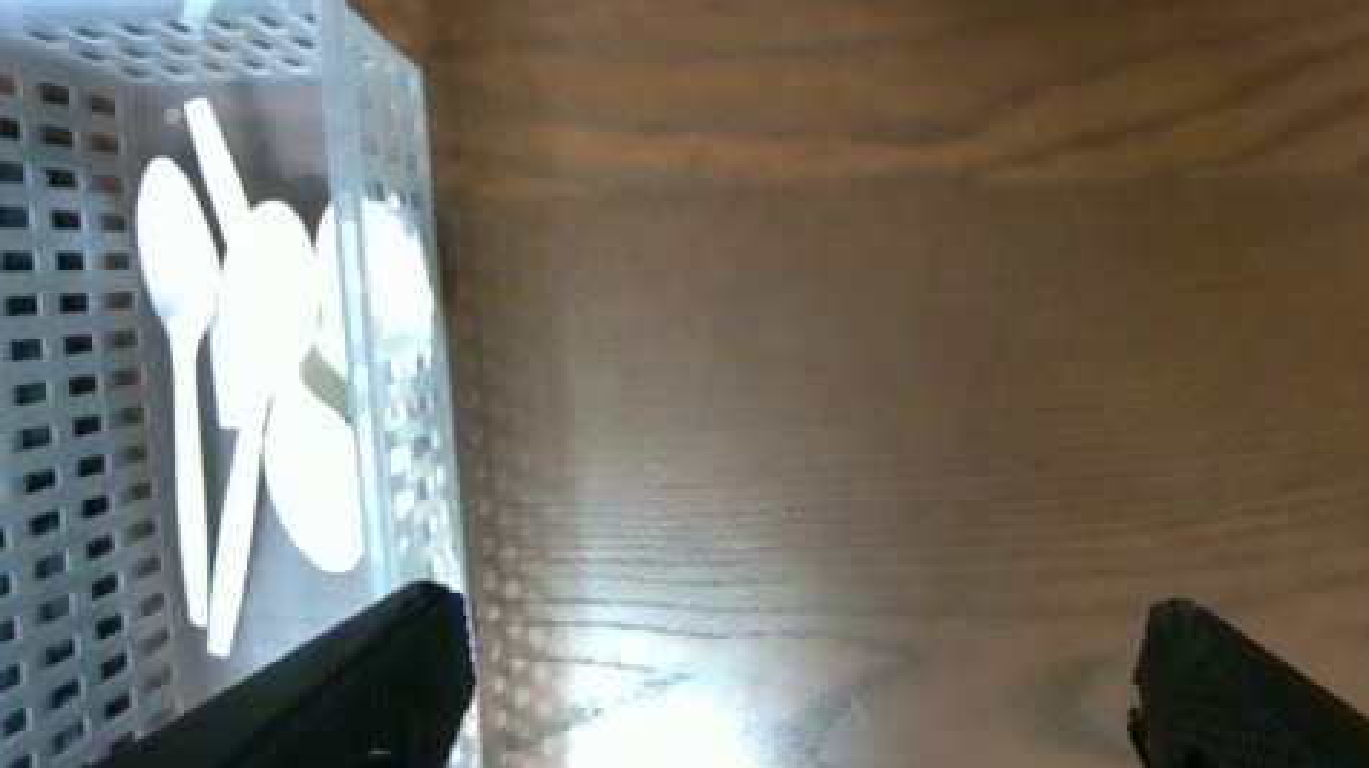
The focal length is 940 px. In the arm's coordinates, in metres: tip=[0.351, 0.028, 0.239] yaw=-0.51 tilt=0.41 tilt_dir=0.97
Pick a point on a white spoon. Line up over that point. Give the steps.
White spoon: pixel (271, 289)
Spot straight below the gripper: (774, 407)
Offset right in the picture ≈ -0.175 m
Offset up in the picture ≈ 0.042 m
Picture right, in the arm's axes = (cos(yaw), sin(yaw)) = (cos(-0.51), sin(-0.51)) = (0.873, -0.488)
Picture up, in the arm's axes = (-sin(yaw), cos(yaw)) = (0.488, 0.873)
Move = offset right * picture right + offset up * picture up = -0.175 * (0.873, -0.488) + 0.042 * (0.488, 0.873) = (-0.132, 0.122) m
Goal = tip + move = (0.351, 0.028) + (-0.132, 0.122) = (0.219, 0.150) m
Distance to move = sqrt((-0.132)^2 + 0.122^2) = 0.180 m
Lined up already (within 0.02 m)? 0.180 >= 0.02, so no
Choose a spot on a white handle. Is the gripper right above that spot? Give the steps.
White handle: pixel (188, 432)
Spot straight below the gripper: (774, 407)
Offset right in the picture ≈ -0.210 m
Offset up in the picture ≈ -0.010 m
Picture right, in the arm's axes = (cos(yaw), sin(yaw)) = (cos(-0.51), sin(-0.51)) = (0.873, -0.488)
Picture up, in the arm's axes = (-sin(yaw), cos(yaw)) = (0.488, 0.873)
Move = offset right * picture right + offset up * picture up = -0.210 * (0.873, -0.488) + (-0.010) * (0.488, 0.873) = (-0.188, 0.094) m
Goal = tip + move = (0.351, 0.028) + (-0.188, 0.094) = (0.163, 0.122) m
Distance to move = sqrt((-0.188)^2 + 0.094^2) = 0.210 m
Lined up (within 0.02 m)? 0.210 >= 0.02, so no
